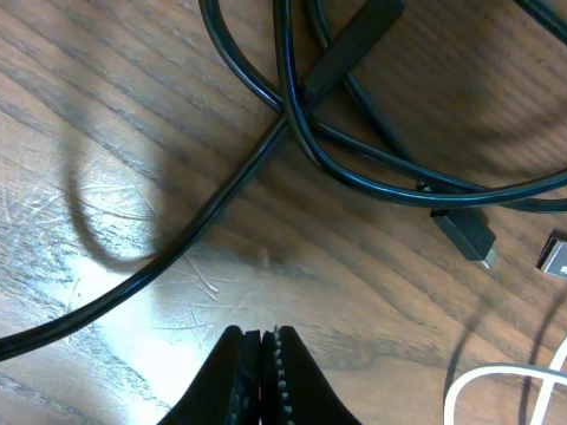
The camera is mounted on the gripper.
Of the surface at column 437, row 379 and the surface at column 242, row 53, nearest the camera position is the surface at column 242, row 53.
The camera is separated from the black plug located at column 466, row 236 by 12.2 cm.
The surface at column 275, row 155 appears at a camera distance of 11.2 cm.
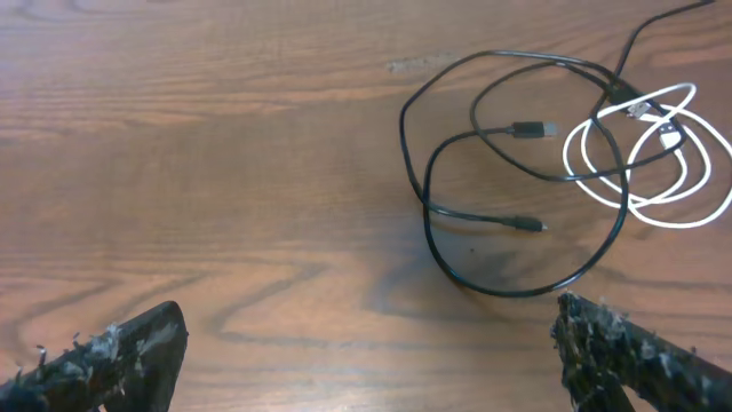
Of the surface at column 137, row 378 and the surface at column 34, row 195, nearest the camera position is the surface at column 137, row 378.
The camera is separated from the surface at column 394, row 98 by 39.5 cm.
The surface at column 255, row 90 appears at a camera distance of 42.4 cm.
